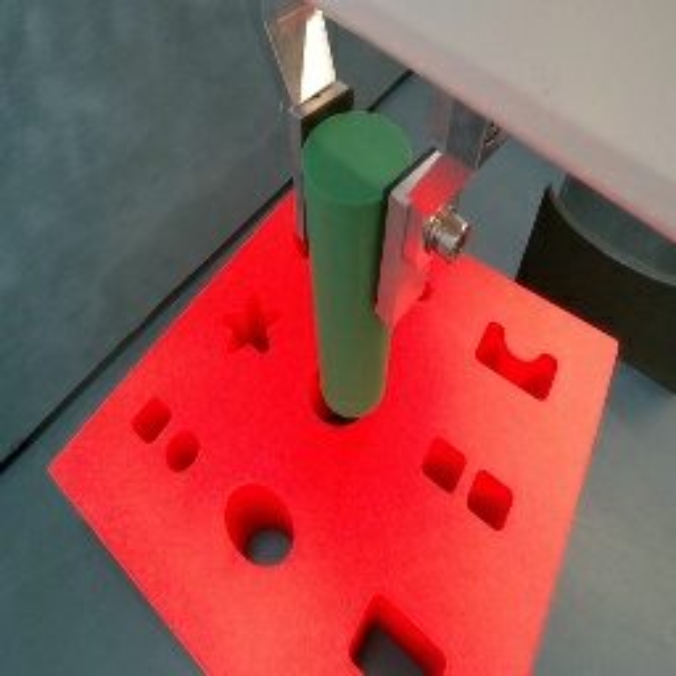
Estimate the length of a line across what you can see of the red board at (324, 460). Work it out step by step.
Physical size ≈ 24.2 cm
Edge pixels: (113, 391), (565, 539)
Apparent size = √((565 − 113)² + (539 − 391)²) = 476 px
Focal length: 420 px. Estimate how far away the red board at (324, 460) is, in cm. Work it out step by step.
Distance from the camera = focal length × physical size ÷ apparent size = 420 × 24.2 ÷ 476 = 21.4 cm
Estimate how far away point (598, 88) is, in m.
0.056
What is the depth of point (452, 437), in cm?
21.5
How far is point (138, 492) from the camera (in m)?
0.207
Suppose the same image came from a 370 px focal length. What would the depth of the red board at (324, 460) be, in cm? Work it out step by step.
Distance from the camera = focal length × physical size ÷ apparent size = 370 × 24.2 ÷ 476 = 18.8 cm
